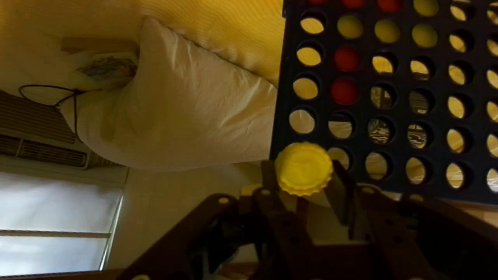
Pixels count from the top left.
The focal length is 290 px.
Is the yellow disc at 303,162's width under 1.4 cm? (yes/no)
no
